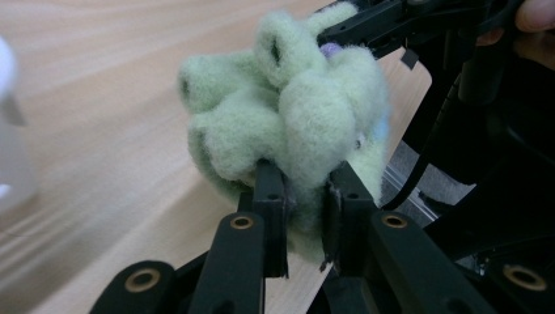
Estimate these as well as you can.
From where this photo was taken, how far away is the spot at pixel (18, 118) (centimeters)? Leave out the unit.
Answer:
14.3
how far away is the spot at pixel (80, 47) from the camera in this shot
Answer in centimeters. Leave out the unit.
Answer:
17.9
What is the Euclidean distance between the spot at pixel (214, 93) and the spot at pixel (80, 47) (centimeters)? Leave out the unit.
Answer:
14.1
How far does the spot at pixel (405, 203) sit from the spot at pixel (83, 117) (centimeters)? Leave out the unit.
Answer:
131.1
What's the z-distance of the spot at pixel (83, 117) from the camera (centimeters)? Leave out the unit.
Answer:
15.8
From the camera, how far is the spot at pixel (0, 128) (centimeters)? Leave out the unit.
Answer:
8.7
